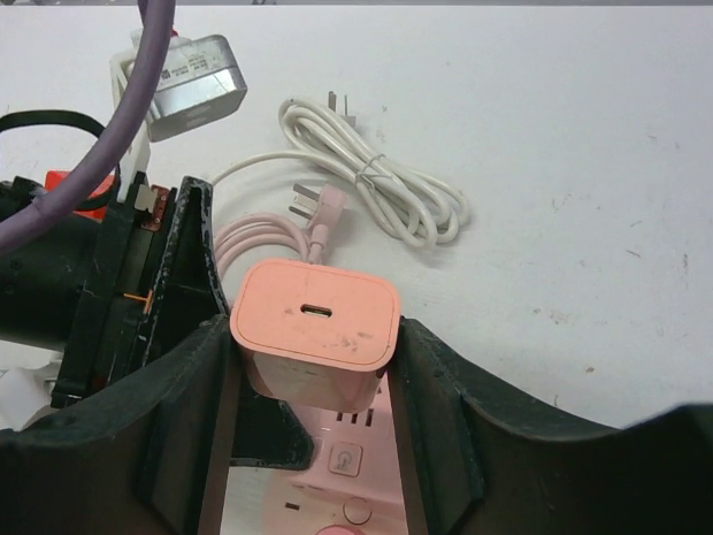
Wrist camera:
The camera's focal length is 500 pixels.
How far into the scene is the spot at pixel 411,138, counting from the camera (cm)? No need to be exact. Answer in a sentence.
The camera is separated from the spot at pixel 411,138 by 42cm.
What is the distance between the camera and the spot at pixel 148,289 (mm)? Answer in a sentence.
The spot at pixel 148,289 lies at roughly 178mm from the camera.
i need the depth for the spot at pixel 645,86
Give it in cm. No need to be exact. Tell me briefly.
The spot at pixel 645,86 is at a depth of 41cm.
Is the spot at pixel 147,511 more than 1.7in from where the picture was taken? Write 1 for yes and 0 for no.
1
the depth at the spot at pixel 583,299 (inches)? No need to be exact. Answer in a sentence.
The spot at pixel 583,299 appears at a camera distance of 13in.
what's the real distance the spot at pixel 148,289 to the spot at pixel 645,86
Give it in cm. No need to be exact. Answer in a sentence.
The spot at pixel 645,86 lies at a distance from the spot at pixel 148,289 of about 42cm.
